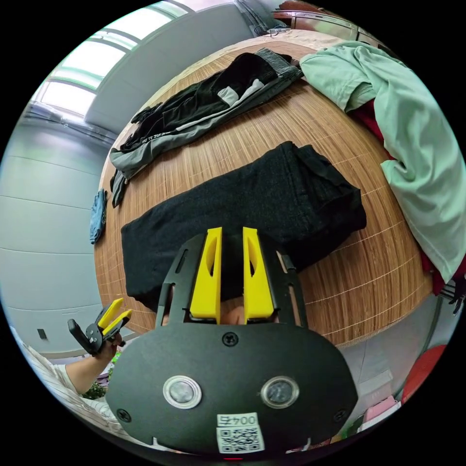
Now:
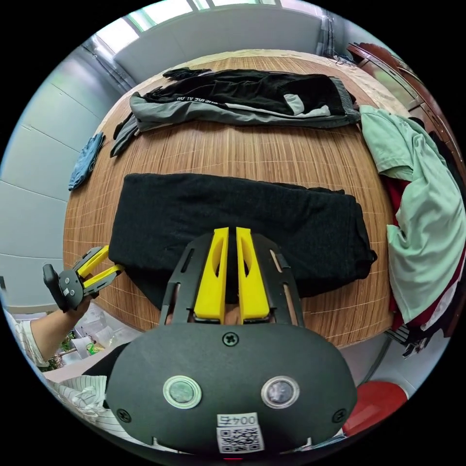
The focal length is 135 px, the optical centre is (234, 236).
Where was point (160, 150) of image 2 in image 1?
[145, 190]
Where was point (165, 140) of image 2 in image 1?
[145, 179]
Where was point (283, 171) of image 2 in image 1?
[235, 162]
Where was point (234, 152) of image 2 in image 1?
[192, 167]
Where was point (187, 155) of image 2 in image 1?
[162, 185]
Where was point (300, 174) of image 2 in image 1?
[252, 156]
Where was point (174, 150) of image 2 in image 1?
[153, 186]
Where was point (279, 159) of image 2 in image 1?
[230, 154]
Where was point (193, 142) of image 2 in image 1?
[164, 173]
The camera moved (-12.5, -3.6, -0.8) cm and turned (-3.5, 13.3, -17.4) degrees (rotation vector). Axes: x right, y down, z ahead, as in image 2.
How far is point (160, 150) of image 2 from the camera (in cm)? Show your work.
Match in image 1: (145, 190)
Lens distortion: too large to triangulate
Depth ≈ 35.3 cm
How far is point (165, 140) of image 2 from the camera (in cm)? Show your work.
Match in image 1: (145, 179)
Lens distortion: too large to triangulate
Depth ≈ 35.6 cm
